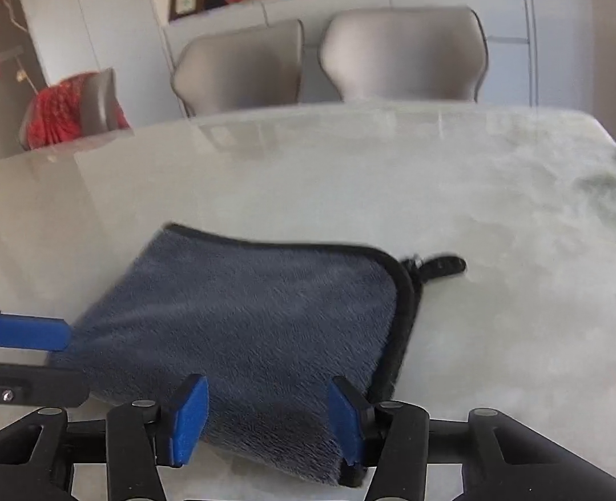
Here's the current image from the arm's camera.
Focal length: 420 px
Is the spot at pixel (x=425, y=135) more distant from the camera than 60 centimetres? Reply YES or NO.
NO.
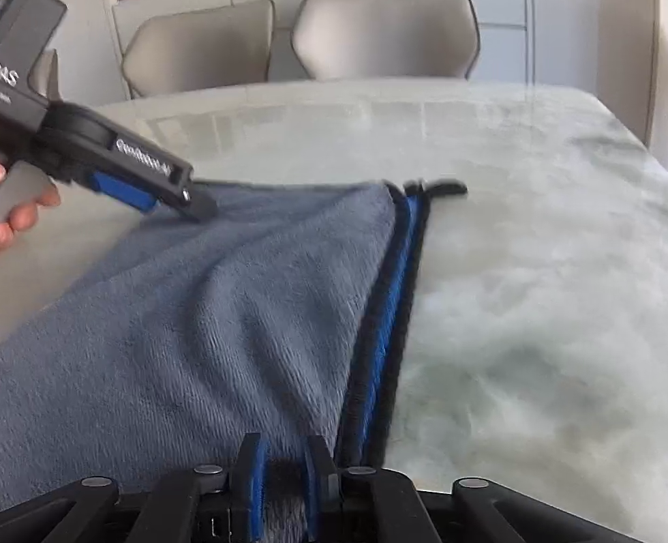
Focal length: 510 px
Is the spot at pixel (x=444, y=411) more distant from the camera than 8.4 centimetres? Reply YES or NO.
YES.
